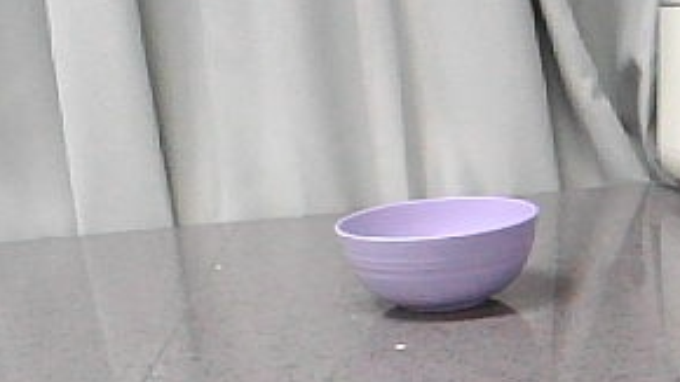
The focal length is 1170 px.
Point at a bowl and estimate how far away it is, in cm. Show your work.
Location: (432, 254)
Edges: (345, 254), (528, 254)
Size in pixels = 528 - 345 = 183 px
Physical size ≈ 11.6 cm
Depth = focal length × physical size / size in pixels = 1170 × 11.6 / 183 = 74.2 cm
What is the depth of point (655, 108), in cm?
116.2
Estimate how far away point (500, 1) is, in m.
1.11
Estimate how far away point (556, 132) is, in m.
1.16
